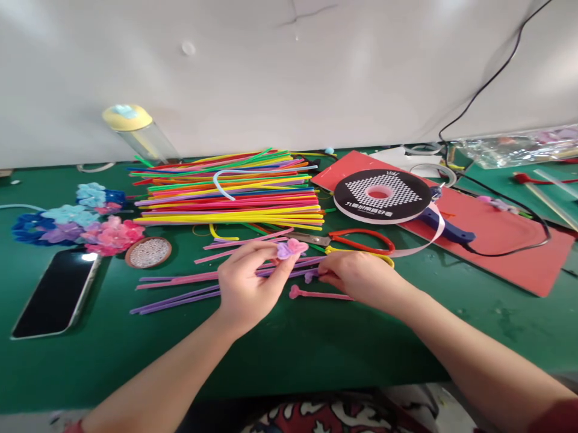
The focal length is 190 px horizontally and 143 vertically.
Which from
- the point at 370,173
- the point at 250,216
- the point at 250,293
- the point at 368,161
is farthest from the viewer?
the point at 368,161

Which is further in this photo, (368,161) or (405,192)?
(368,161)

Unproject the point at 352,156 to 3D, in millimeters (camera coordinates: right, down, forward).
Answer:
(140, -175, 423)

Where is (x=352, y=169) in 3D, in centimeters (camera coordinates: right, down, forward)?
(13.2, -13.2, 40.3)

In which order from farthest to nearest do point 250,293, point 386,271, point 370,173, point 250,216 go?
point 370,173
point 250,216
point 386,271
point 250,293

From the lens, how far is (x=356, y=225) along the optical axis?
0.339 metres

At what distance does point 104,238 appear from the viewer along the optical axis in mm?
271

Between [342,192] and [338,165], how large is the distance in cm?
10.6

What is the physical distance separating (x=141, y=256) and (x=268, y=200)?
0.248 m

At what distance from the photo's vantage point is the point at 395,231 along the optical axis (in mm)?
338

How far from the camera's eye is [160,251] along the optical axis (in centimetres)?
30.5

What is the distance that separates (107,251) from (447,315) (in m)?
0.457

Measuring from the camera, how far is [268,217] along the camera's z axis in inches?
12.33

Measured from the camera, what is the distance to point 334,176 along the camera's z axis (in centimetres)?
39.6

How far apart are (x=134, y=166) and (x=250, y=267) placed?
0.517 m

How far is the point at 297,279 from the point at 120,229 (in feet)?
0.961

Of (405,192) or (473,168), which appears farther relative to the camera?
(473,168)

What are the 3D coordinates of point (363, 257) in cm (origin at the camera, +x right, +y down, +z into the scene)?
(8.5, 6.1, 22.0)

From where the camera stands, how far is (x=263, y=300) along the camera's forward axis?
0.173m

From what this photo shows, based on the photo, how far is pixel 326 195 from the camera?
379 millimetres

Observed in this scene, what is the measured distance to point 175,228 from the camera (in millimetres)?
338

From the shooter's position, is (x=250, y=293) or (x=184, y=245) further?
(x=184, y=245)

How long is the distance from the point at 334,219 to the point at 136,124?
15.63 inches
